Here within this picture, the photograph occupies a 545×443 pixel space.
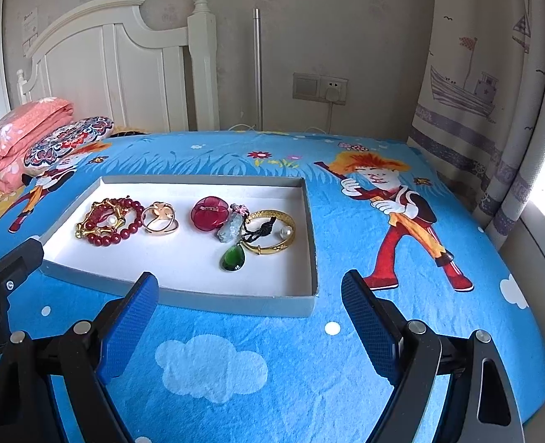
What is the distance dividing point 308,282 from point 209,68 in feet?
2.536

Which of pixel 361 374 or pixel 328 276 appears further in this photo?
pixel 328 276

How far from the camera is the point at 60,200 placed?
31.1 centimetres

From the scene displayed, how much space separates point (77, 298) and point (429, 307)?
0.334 m

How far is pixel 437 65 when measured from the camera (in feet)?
1.339

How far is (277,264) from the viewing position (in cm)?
23.7

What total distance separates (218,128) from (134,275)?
0.757 meters

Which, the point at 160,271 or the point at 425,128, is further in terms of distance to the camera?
the point at 425,128

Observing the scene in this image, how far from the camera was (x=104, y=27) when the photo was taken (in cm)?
64.1

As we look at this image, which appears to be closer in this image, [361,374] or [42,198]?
[361,374]

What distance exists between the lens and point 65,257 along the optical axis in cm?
22.0

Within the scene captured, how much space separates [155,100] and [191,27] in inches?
12.69

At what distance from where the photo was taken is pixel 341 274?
0.234 metres

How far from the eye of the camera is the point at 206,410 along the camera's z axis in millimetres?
133

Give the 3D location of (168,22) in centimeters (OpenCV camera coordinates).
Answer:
(-36.0, -71.9, 66.0)

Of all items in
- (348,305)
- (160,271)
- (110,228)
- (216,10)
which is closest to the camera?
(348,305)

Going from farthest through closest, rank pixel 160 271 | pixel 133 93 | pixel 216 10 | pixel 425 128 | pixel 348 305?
1. pixel 133 93
2. pixel 216 10
3. pixel 425 128
4. pixel 160 271
5. pixel 348 305

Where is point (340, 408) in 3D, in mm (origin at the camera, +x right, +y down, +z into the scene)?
(49, 128, 136)

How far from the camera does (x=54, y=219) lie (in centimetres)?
27.5

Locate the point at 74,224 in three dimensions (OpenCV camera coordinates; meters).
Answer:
(-0.248, 0.007, 0.252)

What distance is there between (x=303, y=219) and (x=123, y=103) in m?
0.993

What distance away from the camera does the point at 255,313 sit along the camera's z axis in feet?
0.627

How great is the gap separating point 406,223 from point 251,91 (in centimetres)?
70.0
